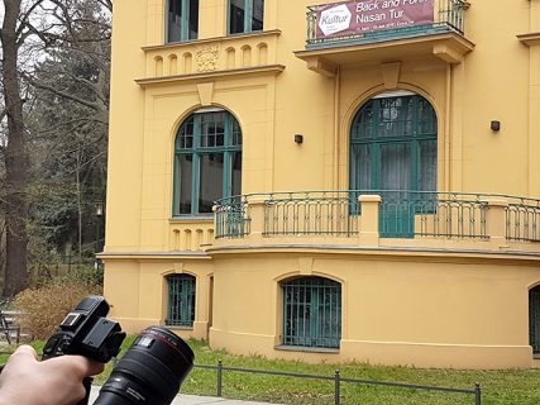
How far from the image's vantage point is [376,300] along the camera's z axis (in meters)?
19.3

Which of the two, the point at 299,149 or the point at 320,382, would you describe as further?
the point at 299,149

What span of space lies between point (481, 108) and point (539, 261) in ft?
13.3

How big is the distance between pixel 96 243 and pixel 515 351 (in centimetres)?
2864

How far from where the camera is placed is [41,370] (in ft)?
5.92

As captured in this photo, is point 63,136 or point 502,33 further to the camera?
point 63,136

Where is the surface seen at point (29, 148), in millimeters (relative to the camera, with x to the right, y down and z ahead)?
(-10079, -2250, 40593)

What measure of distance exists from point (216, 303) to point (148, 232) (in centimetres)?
465

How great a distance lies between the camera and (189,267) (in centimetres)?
2506

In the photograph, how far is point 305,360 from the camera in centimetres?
1962

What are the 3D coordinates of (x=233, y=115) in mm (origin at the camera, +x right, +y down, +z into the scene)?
(-946, -2223, 25087)

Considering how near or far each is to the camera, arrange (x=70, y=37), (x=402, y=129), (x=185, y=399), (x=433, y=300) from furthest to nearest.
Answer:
(x=70, y=37)
(x=402, y=129)
(x=433, y=300)
(x=185, y=399)

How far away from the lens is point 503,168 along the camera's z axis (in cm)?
2182

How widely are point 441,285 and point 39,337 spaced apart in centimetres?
943

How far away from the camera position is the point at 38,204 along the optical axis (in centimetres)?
4189

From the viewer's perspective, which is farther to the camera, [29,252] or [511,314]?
[29,252]

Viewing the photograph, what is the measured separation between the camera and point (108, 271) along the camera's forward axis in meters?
26.4

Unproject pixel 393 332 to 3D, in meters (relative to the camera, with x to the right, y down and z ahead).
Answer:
(2.37, 2.49, 19.11)

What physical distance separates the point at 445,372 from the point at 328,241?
3436 mm

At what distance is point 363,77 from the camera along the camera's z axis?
76.4 feet

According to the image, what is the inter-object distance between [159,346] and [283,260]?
17.7 metres

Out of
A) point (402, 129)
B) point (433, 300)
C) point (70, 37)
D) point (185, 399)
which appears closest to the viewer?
point (185, 399)

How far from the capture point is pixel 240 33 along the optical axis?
25.1 meters
